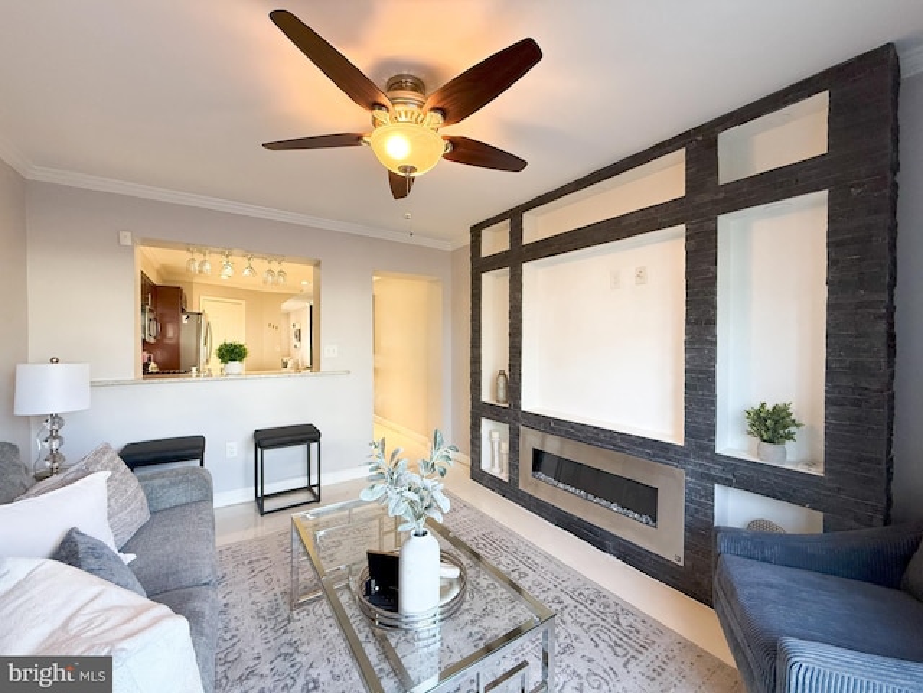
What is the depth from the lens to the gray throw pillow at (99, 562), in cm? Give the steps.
Edges: (52, 554), (146, 594)
Actual size across the line of sight ≈ 30.8 cm
Size in pixels = √((146 - 52)² + (594 - 554)²) = 102 px
Focal length ≈ 390 px
Depth = focal length · actual size / size in pixels = 390 · 30.8 / 102 = 117.8 cm
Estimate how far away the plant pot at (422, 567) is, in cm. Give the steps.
Edges: (423, 530), (423, 614)
Actual size across the line of sight ≈ 29.2 cm
Size in pixels = 614 - 530 = 84 px
Depth = focal length · actual size / size in pixels = 390 · 29.2 / 84 = 135.6 cm
